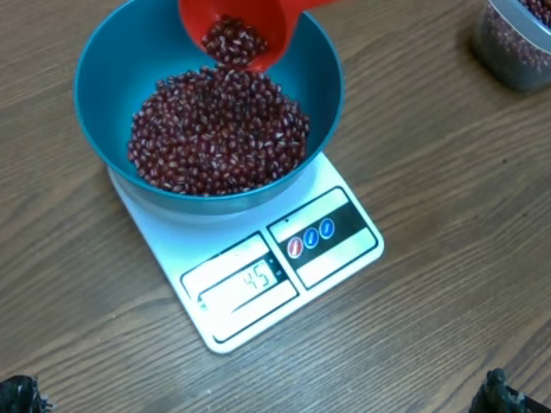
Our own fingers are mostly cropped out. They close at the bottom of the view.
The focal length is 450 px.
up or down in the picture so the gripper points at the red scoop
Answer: Up.
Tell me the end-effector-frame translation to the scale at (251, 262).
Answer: 0.9 centimeters to the left; 8.4 centimeters down; 21.7 centimeters forward.
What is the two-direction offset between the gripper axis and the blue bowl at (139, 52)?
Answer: 8.9 centimeters to the left; 5.3 centimeters up.
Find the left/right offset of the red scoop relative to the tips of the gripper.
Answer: 0.5 centimeters to the right.
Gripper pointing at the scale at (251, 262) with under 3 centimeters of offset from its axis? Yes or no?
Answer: No.
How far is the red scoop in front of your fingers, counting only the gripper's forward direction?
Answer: Approximately 19.8 centimeters.
